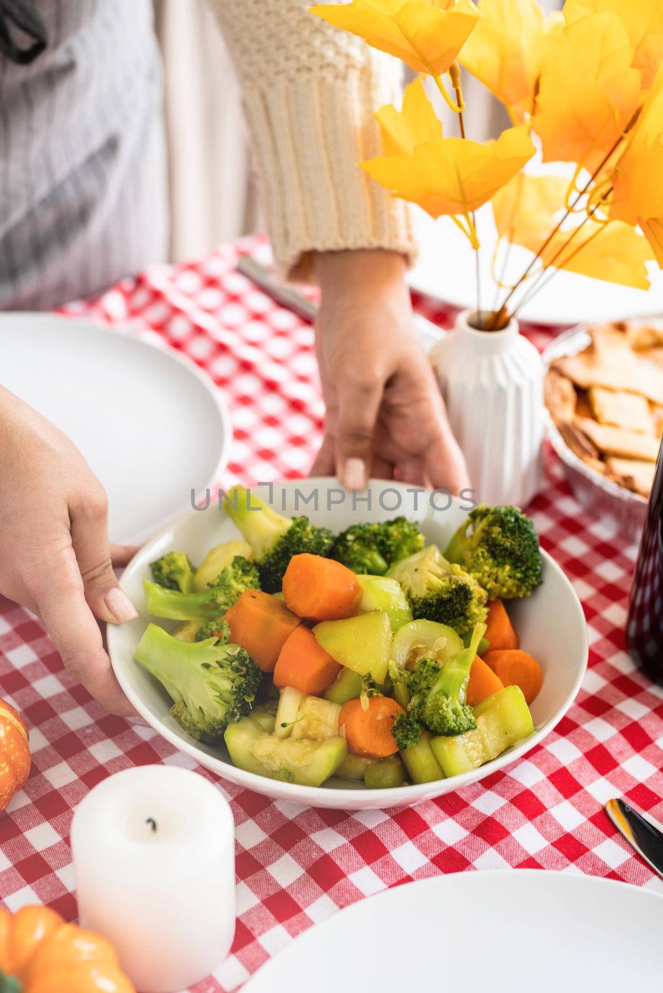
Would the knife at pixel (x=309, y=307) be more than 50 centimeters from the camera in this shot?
Yes

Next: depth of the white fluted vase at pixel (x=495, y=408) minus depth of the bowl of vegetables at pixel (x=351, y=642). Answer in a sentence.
Along the optical axis, the white fluted vase at pixel (x=495, y=408) is offset behind the bowl of vegetables at pixel (x=351, y=642) by 16.1 centimeters.

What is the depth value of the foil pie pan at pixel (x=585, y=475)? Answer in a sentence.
The camera is separated from the foil pie pan at pixel (x=585, y=475) by 77.8 centimeters.

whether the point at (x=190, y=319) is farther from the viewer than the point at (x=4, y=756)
Yes

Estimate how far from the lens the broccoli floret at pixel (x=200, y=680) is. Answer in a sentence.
Along the camera's viewing axis, the broccoli floret at pixel (x=200, y=680) is 61.8 centimeters out.

